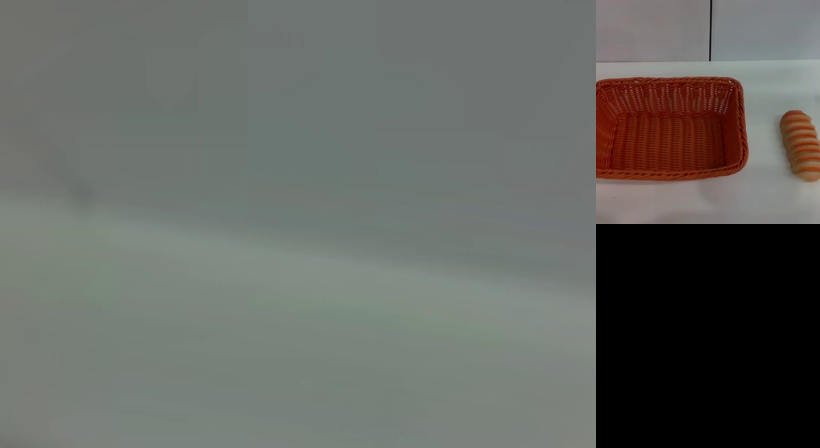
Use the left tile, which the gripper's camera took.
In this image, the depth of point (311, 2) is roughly 12.8 inches.
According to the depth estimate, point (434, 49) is 12.7 inches from the camera.
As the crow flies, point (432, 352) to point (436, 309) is 0.6 inches.
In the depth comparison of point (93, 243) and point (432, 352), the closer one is point (432, 352).
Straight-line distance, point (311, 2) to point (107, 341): 5.6 inches.
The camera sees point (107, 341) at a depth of 16.0 inches.
